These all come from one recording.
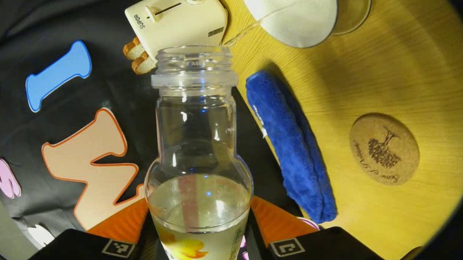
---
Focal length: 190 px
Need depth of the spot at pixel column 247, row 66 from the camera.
0.348 m
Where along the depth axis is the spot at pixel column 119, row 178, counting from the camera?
0.412 m
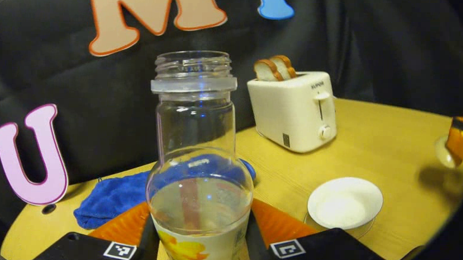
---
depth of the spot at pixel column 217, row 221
0.081 m
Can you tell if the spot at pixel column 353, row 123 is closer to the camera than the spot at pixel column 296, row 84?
no
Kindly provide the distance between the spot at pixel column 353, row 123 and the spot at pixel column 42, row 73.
0.786 m
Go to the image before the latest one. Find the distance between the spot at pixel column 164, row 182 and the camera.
0.082 m
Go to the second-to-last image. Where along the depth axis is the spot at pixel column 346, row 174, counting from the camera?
0.236 m
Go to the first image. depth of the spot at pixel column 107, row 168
0.409 m
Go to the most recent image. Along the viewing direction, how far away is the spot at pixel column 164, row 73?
0.070 m
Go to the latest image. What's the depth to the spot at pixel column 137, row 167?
0.457 m
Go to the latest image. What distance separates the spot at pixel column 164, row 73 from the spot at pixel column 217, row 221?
0.079 m
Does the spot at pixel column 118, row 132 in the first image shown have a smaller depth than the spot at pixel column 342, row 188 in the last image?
no
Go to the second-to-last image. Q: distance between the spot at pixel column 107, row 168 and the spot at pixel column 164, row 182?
0.442 m
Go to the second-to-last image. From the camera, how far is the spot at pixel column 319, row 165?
0.275 m
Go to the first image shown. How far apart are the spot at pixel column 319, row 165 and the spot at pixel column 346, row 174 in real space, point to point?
0.050 m
